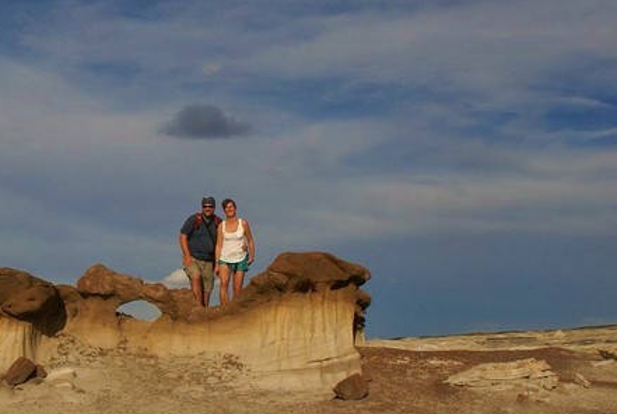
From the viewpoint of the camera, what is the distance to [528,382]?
15.1 meters

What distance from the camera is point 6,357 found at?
49.8 ft

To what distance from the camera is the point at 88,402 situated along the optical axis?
13.9m

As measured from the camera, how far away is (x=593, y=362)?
17.8 m

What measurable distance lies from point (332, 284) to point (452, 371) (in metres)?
2.51

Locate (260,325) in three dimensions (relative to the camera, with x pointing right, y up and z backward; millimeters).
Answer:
(-860, -2066, -15797)

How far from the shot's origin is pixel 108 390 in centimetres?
1438

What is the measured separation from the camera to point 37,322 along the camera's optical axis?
51.2 feet

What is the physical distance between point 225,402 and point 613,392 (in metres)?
6.31

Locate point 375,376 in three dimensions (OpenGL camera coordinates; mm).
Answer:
(1095, -2884, -15657)

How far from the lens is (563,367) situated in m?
16.8

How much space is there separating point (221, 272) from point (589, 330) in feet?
39.4

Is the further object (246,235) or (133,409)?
(246,235)

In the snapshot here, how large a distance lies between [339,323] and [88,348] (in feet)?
14.8

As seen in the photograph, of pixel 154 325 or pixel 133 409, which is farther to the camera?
pixel 154 325

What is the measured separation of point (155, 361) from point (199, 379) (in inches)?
42.9

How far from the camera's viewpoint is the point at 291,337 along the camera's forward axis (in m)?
15.7

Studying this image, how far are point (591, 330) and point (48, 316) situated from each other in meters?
14.7

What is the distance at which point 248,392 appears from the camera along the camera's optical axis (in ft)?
49.0

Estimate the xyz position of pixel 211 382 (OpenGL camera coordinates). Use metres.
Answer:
(-1.65, -2.95, -15.16)
